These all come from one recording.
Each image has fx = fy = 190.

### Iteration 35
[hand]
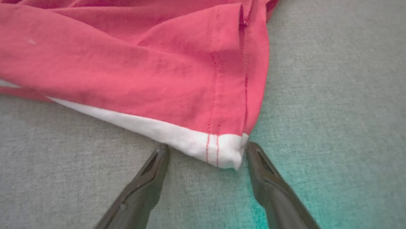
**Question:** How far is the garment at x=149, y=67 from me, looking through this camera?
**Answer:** 4.9 inches

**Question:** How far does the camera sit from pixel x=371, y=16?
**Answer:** 7.0 inches

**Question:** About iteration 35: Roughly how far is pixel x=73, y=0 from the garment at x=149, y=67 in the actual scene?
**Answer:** 3.8 inches


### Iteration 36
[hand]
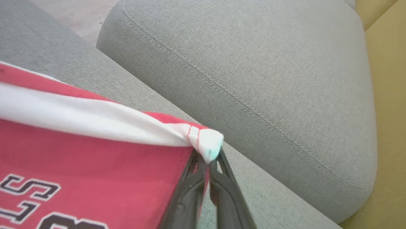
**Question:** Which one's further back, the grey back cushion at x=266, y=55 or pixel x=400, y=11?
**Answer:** Pixel x=400, y=11

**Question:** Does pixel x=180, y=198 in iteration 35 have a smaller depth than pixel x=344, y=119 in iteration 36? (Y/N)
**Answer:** Y

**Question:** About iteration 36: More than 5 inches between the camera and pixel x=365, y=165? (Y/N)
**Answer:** Y

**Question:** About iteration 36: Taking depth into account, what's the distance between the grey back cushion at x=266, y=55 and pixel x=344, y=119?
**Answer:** 7.1 inches

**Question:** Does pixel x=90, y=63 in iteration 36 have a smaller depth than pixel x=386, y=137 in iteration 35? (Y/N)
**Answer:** N

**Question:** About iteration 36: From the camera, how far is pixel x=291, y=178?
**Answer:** 11.2 inches

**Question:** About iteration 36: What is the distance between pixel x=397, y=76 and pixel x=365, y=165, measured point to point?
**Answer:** 15.3 inches

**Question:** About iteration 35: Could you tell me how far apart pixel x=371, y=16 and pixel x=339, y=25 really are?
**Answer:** 1.8 inches

